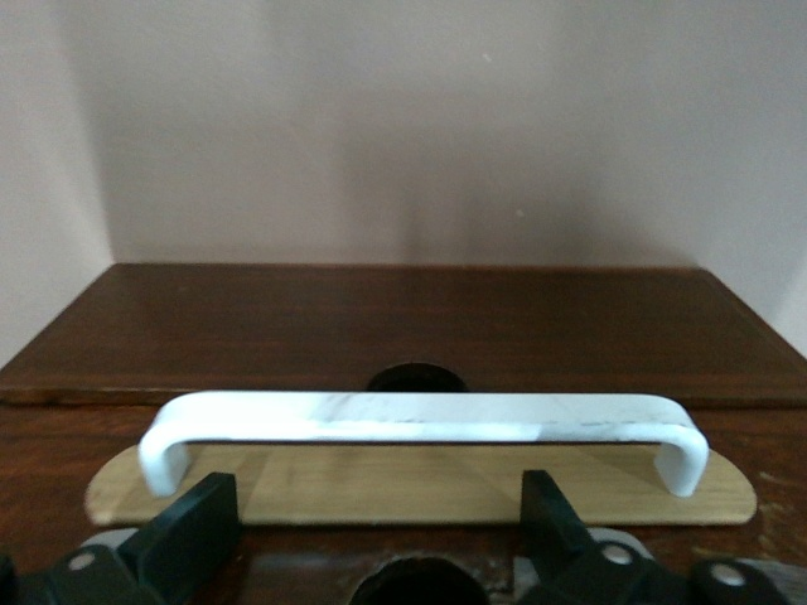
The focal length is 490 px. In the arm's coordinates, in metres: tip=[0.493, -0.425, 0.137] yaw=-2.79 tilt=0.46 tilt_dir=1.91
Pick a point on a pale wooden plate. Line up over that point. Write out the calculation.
Pale wooden plate: at (416, 485)
Spot straight below the gripper: (390, 279)
Gap right in the picture: about 0.014 m
Gap up in the picture: about 0.012 m (measured parallel to the ground, though from here the point appears below the landing spot)
Picture right, in the arm's axes = (cos(yaw), sin(yaw)) = (cos(-2.79), sin(-2.79)) = (-0.939, -0.344)
Picture up, in the arm's axes = (-sin(yaw), cos(yaw)) = (0.344, -0.939)
Move = gap right * picture right + gap up * picture up = 0.014 * (-0.939, -0.344) + 0.012 * (0.344, -0.939) = (-0.009, -0.016) m
New position = tip + move = (0.493, -0.425) + (-0.009, -0.016) = (0.484, -0.441) m
Distance to move = sqrt((-0.009)^2 + (-0.016)^2) = 0.018 m
Lined up already (within 0.02 m)? 0.018 < 0.02, so yes
